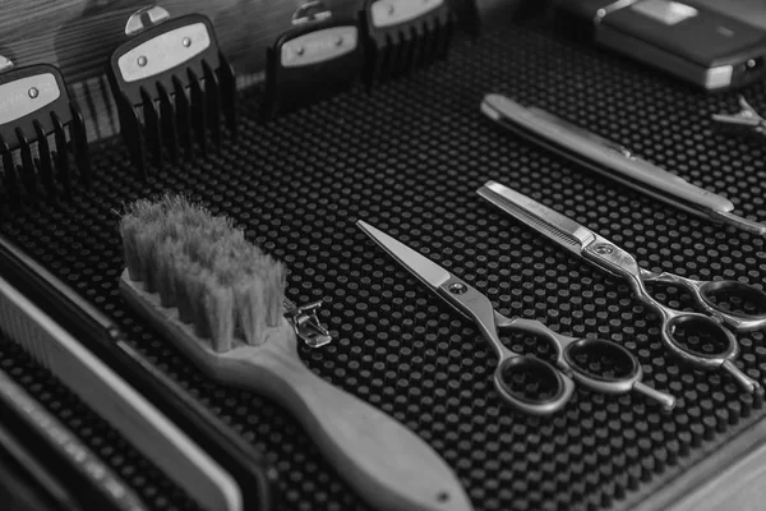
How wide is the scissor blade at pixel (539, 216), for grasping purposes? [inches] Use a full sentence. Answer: The scissor blade at pixel (539, 216) is approximately 0.5in in width.
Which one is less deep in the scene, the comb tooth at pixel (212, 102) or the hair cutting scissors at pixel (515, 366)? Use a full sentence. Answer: Between the comb tooth at pixel (212, 102) and the hair cutting scissors at pixel (515, 366), the lens is nearest to the hair cutting scissors.
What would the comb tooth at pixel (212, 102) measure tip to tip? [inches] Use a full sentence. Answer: Measured along its longest side, the comb tooth at pixel (212, 102) is about 1.8in.
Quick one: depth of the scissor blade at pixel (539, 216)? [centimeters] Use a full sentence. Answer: In this image, the depth of the scissor blade at pixel (539, 216) is roughly 72.0cm.
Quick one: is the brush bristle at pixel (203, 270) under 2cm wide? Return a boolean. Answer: False
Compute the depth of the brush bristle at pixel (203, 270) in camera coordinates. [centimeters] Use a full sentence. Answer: From the lens, the brush bristle at pixel (203, 270) is about 62.4cm away.
